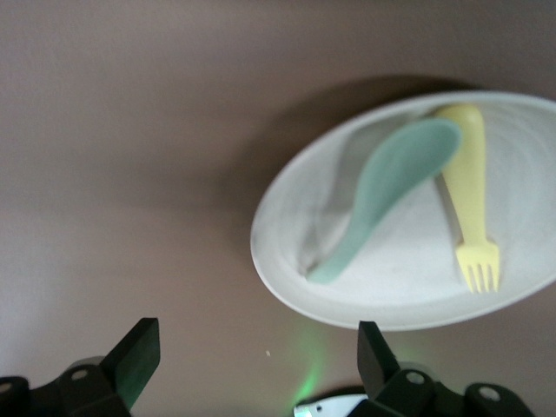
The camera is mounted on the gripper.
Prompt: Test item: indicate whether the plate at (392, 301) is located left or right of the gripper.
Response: To center on the plate at (392, 301), the arm must translate right.

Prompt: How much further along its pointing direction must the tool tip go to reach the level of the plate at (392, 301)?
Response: To be level with the plate at (392, 301), the gripper must still advance 0.108 m.

